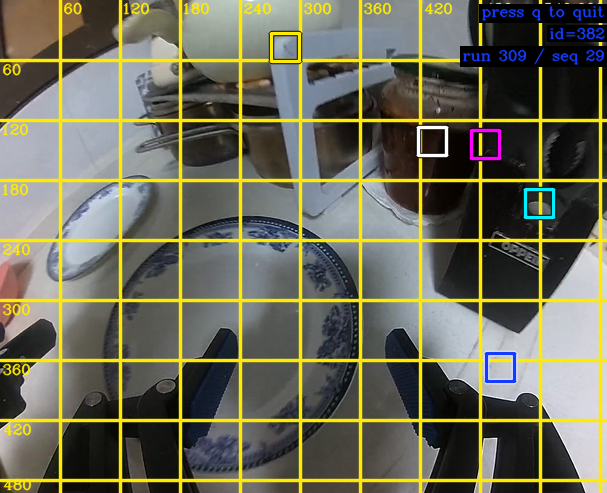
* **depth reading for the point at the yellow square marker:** 13.4 centimetres.
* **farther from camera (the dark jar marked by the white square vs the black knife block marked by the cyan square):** The dark jar.
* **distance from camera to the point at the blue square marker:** 13.6 centimetres.
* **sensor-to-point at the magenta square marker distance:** 10.6 centimetres.
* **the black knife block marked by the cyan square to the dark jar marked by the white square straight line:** 11.1 centimetres.
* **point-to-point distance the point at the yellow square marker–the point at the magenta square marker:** 12.7 centimetres.
